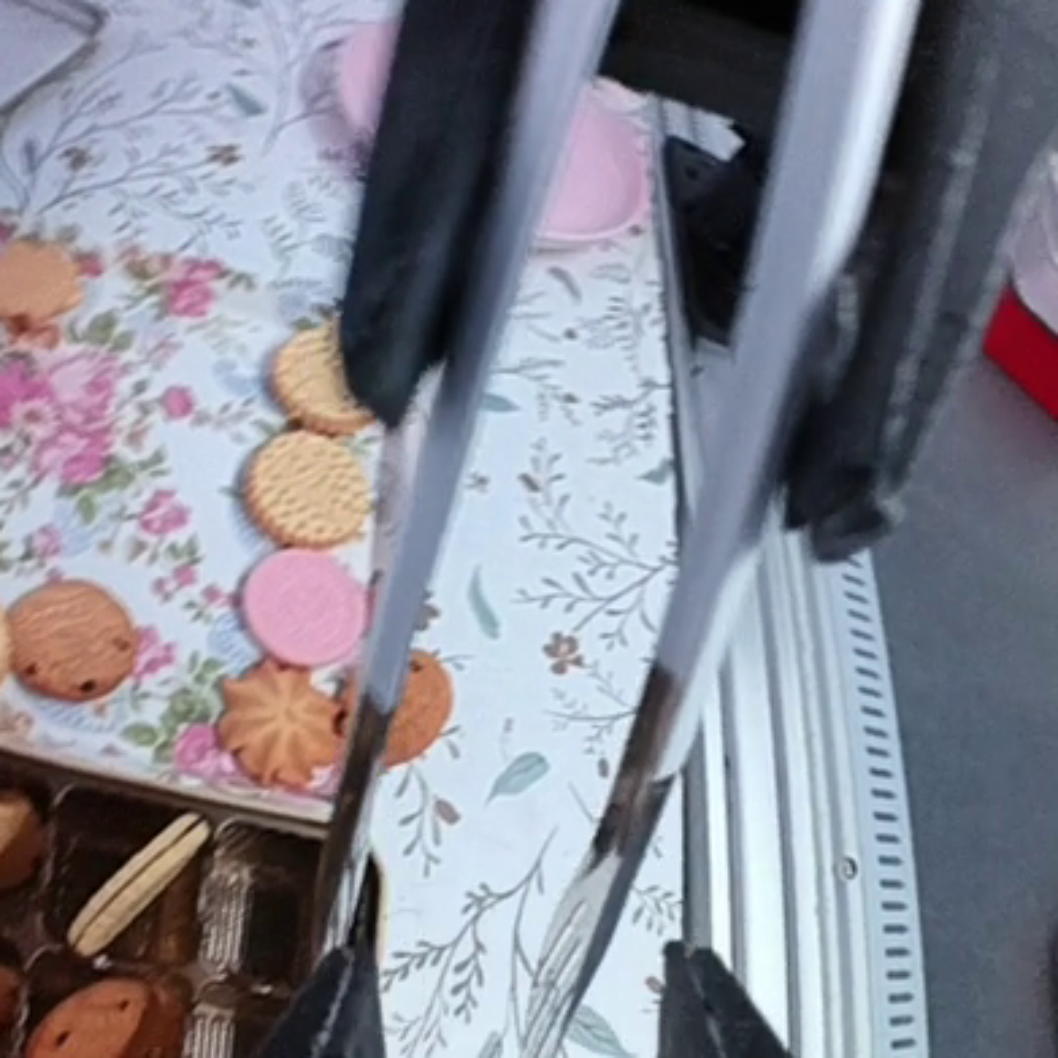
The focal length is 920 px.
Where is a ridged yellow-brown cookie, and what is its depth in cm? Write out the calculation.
Location: (307, 491)
Endpoints: (244, 489), (369, 489)
Apparent size = 369 - 244 = 125 px
Physical size ≈ 4.7 cm
Distance from the camera = focal length × physical size / apparent size = 920 × 4.7 / 125 = 34.6 cm
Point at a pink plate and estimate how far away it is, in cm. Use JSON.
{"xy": [602, 179], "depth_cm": 54.1}
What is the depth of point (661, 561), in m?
0.420
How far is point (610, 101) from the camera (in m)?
0.592
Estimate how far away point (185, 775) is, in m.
0.274
